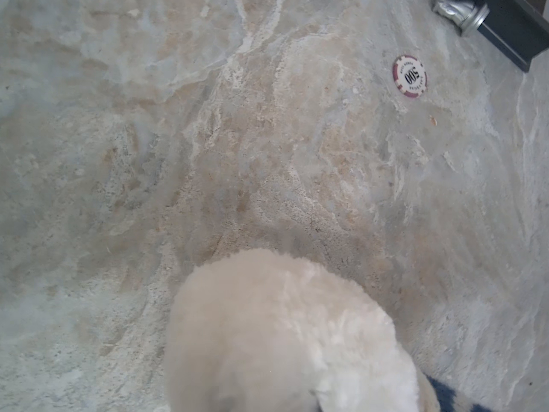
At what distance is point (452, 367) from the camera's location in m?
0.26

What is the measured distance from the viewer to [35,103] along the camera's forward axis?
0.20 metres

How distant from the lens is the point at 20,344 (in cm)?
17.0

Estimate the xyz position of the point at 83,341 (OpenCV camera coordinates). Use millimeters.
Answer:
(-126, 83, 180)

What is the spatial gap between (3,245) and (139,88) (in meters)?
0.13

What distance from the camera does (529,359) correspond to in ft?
0.97

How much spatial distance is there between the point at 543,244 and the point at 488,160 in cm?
11.5

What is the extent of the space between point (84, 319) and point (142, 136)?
0.12 m

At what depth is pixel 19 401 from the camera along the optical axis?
164 mm

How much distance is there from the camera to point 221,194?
0.23 m

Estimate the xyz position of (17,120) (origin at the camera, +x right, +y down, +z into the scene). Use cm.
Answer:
(-17.0, -5.2, 19.4)

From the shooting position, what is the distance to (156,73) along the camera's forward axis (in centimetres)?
22.8

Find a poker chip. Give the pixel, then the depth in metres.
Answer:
[409,77], 0.304 metres

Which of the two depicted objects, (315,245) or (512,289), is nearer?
(315,245)

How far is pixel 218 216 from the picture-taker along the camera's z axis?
8.74 inches

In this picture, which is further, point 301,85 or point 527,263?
point 527,263

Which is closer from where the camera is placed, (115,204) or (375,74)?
(115,204)

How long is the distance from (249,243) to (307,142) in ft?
0.33
